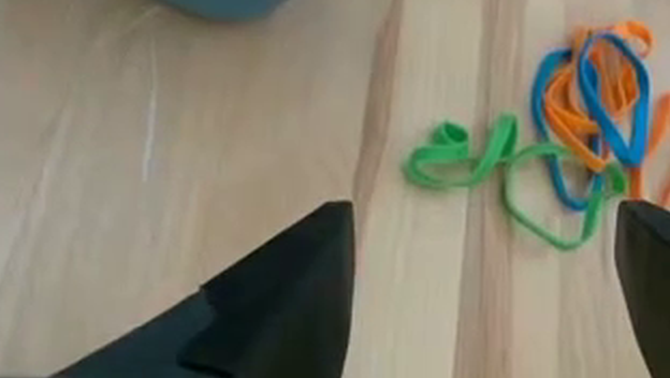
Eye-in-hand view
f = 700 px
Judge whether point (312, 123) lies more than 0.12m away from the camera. yes
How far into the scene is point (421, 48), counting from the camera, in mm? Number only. 269
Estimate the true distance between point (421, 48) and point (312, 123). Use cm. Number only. 6.0
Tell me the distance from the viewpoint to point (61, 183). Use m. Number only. 0.203
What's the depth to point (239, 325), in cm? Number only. 7.0
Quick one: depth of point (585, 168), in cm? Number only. 29.1
